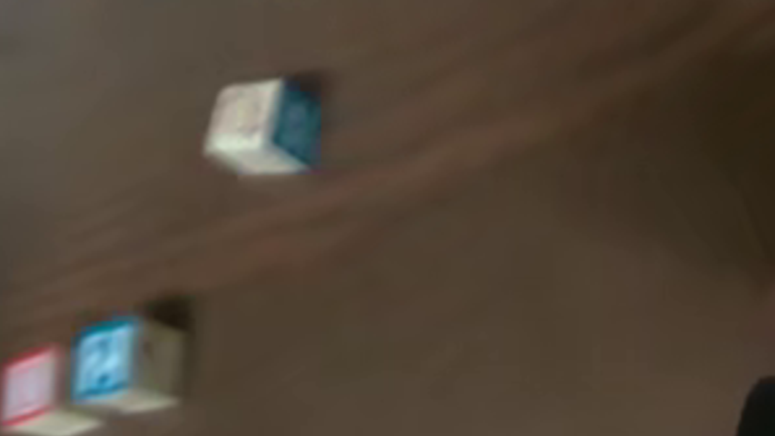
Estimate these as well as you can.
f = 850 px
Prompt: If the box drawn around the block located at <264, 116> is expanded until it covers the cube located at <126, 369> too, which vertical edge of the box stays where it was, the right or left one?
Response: right

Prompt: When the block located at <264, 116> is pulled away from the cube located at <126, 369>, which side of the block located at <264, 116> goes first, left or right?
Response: right

